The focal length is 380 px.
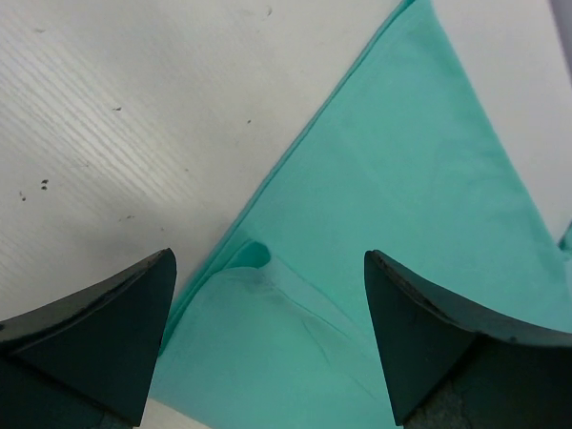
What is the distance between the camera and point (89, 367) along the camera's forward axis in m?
0.08

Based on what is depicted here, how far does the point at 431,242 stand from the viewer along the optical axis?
0.33 m

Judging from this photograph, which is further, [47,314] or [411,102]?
[411,102]

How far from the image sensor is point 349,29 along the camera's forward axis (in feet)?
0.86

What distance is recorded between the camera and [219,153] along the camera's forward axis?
22.1 centimetres

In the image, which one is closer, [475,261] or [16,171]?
[16,171]

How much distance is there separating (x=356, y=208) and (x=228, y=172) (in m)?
0.11

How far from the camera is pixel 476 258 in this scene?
373 mm

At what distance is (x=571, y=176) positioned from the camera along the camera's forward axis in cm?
46.5

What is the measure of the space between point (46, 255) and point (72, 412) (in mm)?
128

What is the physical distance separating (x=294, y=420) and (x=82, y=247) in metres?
0.19

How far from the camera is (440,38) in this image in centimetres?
31.0

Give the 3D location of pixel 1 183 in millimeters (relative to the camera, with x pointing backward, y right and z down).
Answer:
(-168, -130, -14)

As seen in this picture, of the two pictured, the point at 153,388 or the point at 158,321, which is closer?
the point at 158,321

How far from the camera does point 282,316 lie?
0.26 meters

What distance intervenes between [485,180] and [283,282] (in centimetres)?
24.1

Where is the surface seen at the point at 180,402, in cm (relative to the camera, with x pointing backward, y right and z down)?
(-22.4, -6.3, 11.3)
